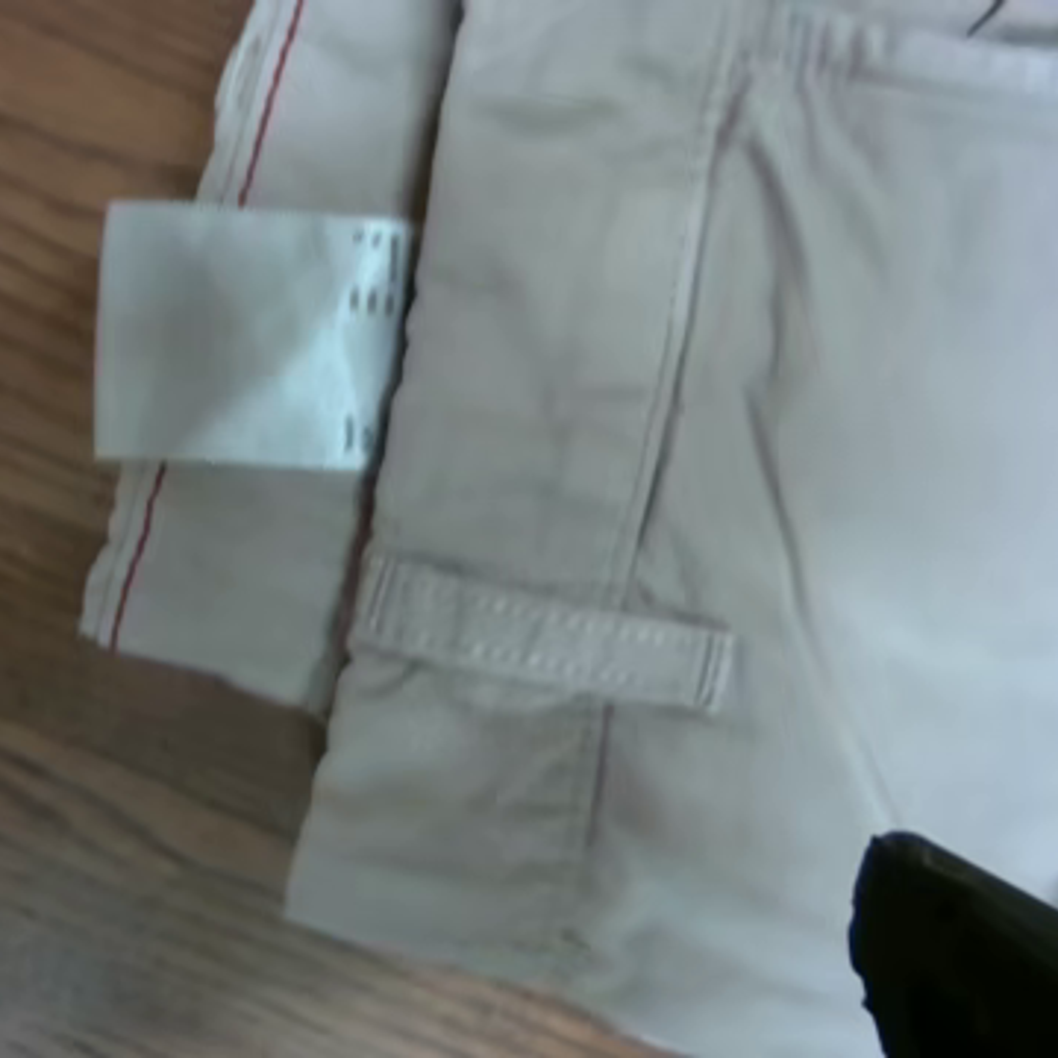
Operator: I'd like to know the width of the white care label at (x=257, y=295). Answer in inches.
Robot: Approximately 2.2 in
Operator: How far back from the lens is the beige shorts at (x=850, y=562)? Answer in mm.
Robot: Approximately 190 mm
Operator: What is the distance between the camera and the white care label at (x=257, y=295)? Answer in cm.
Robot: Approximately 17.6 cm
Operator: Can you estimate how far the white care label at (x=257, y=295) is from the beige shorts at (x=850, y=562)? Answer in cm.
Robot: Approximately 12.7 cm
